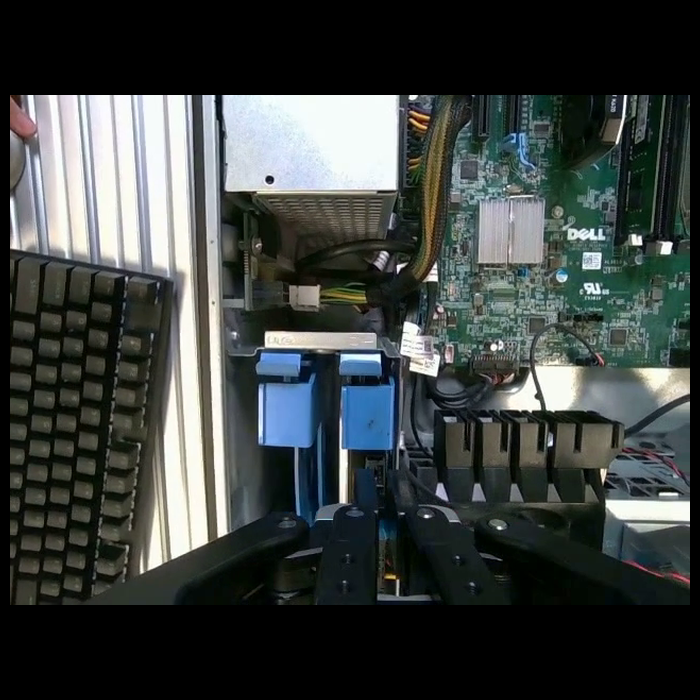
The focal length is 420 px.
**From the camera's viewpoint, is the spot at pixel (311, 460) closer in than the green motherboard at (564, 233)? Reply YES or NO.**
YES

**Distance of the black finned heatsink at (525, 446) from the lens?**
9.1 inches

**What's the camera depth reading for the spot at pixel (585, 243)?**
11.4 inches

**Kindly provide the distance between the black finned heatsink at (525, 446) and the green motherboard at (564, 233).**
6.1 inches

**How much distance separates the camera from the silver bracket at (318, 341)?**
6.5 inches

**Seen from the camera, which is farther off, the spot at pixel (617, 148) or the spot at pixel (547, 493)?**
the spot at pixel (617, 148)

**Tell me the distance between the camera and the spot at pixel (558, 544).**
3.5 inches

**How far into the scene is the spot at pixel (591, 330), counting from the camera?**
11.7 inches

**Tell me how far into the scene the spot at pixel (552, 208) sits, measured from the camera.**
11.3 inches

